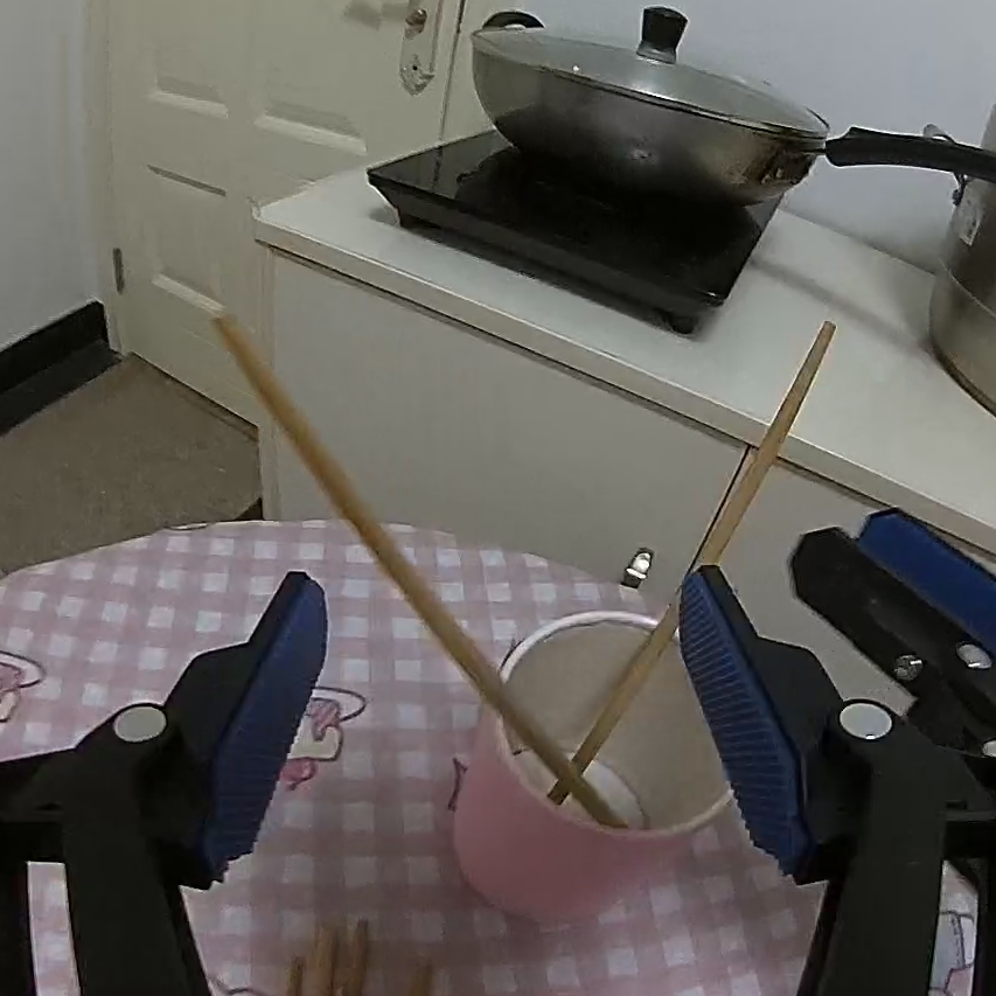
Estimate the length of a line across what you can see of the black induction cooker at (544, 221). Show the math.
Physical span ≈ 27.6 cm
Opposite edges: (371, 178), (742, 270)
Span in the image = sqrt((742 - 371)^2 + (270 - 178)^2) = 382 px
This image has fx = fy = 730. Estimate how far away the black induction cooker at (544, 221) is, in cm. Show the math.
Depth = focal length * physical span / span in the image = 730 * 27.6 / 382 = 52.7 cm
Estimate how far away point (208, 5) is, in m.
1.041
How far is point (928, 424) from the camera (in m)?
0.446
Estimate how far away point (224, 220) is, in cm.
125.4
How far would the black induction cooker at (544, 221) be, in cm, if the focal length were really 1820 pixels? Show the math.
Depth = focal length * physical span / span in the image = 1820 * 27.6 / 382 = 131.5 cm
